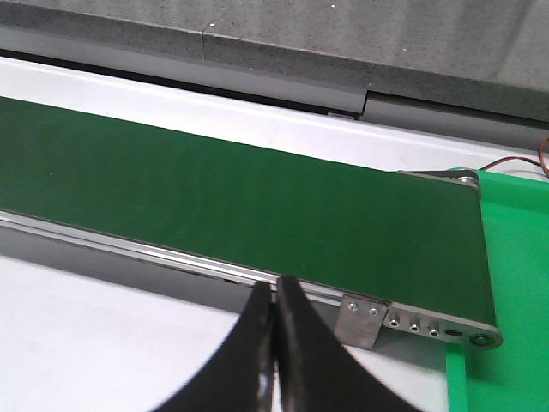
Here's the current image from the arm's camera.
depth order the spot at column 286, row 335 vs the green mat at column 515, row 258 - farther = green mat at column 515, row 258
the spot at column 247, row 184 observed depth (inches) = 15
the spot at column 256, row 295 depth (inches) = 4
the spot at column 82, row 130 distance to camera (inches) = 17
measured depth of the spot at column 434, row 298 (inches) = 12
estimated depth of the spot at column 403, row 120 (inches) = 23
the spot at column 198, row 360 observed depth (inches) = 13
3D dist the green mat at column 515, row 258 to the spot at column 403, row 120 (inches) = 9
